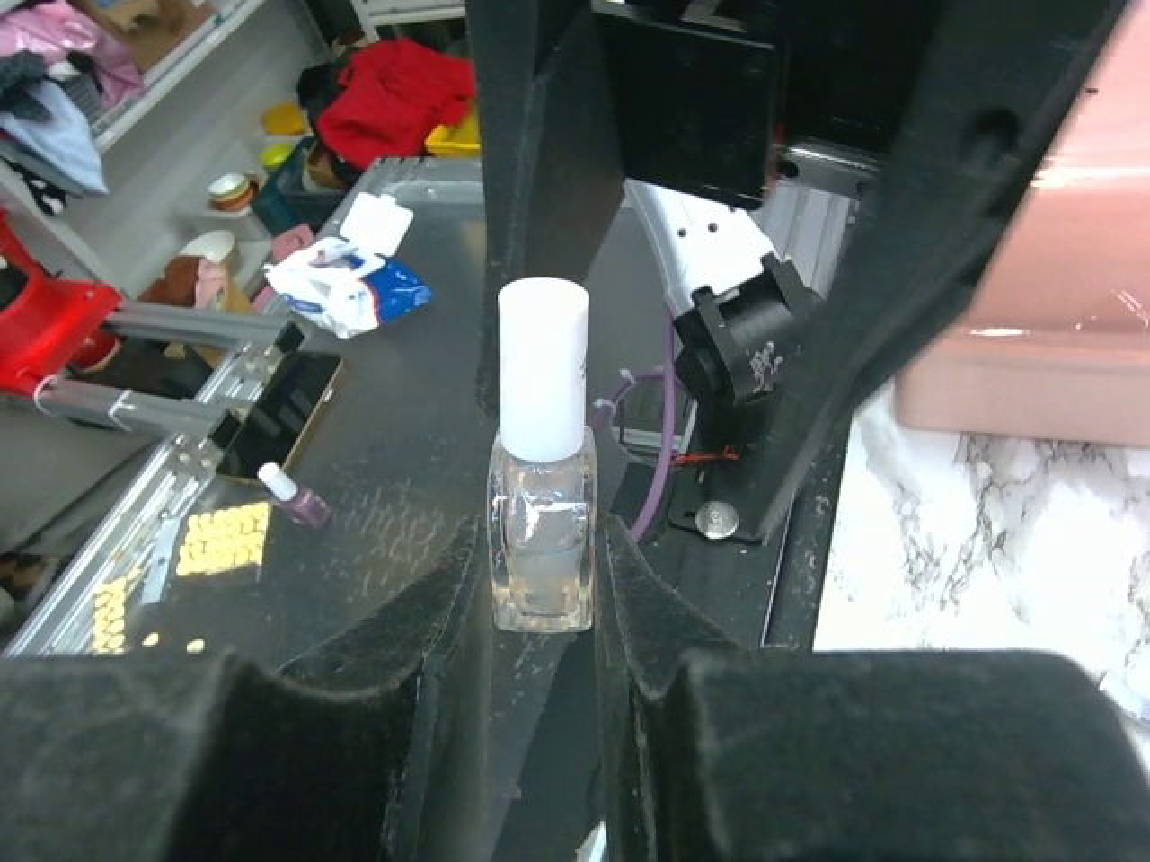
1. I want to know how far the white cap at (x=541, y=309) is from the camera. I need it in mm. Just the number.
117
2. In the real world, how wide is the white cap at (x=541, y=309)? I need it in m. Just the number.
0.015
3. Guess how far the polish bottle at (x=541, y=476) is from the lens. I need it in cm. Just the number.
13.1
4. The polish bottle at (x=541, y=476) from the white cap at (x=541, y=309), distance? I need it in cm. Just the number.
3.2
